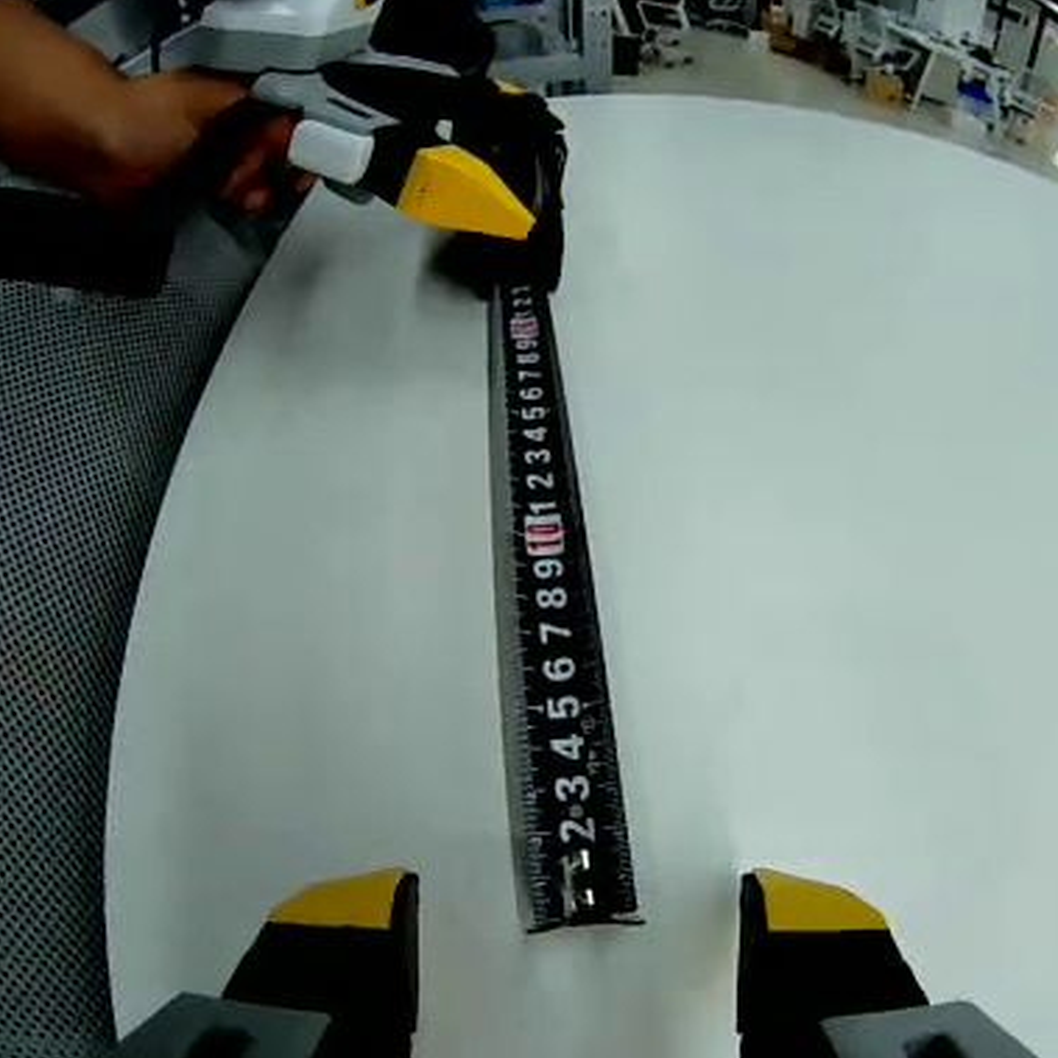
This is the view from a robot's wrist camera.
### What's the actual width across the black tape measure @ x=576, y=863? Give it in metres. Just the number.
0.026

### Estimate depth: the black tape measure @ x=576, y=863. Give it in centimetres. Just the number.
12.3

